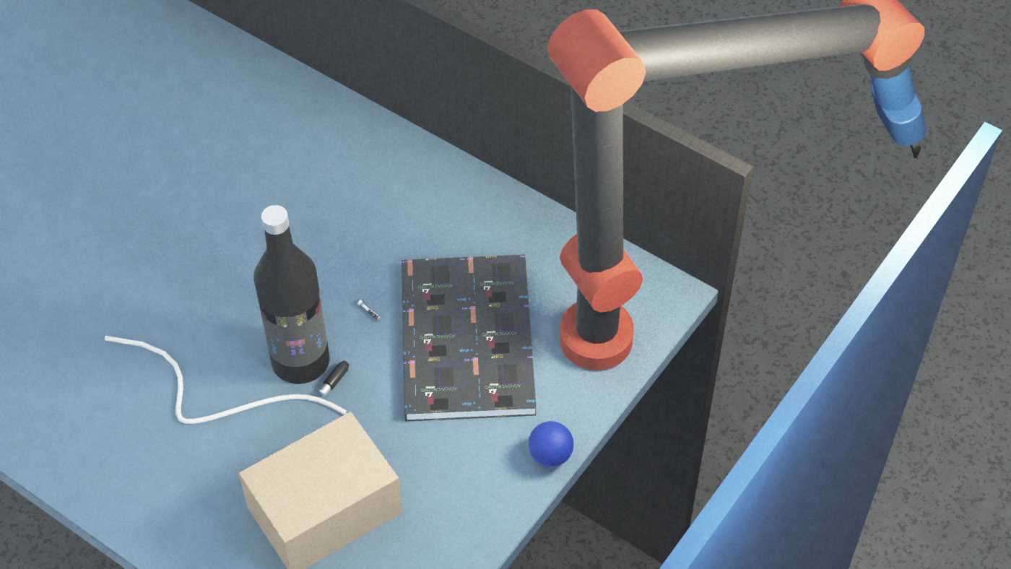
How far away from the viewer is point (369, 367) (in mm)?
2209

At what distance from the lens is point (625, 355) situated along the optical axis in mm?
2202

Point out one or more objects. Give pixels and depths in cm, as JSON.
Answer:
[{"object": "ball", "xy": [550, 444], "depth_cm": 207.9}, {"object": "plug", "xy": [334, 377], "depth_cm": 218.3}]

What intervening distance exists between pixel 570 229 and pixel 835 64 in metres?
1.493

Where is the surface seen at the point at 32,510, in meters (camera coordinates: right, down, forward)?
(-0.837, 0.399, 3.017)

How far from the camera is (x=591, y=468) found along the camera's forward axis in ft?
9.400

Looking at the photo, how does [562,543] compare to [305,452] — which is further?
[562,543]

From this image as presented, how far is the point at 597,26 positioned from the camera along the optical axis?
176.7cm

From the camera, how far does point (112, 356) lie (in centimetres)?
222.1

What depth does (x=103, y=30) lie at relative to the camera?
2567mm

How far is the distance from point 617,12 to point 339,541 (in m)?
1.971

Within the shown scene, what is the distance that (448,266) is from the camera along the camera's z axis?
7.486ft

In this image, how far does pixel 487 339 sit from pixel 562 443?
20.2 cm

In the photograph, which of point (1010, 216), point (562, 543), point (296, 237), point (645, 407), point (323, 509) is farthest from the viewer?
point (1010, 216)

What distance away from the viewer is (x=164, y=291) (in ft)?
7.486

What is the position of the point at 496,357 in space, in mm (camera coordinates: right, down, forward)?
(-12, 94, 2195)

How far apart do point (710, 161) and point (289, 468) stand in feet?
2.079
